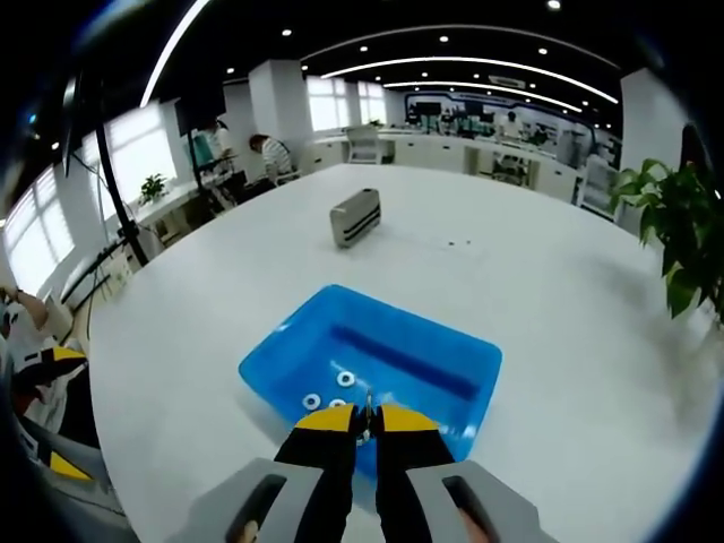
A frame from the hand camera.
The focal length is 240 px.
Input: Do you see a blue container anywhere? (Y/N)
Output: Y
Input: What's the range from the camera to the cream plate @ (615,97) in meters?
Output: not found
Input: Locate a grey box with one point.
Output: (356,216)
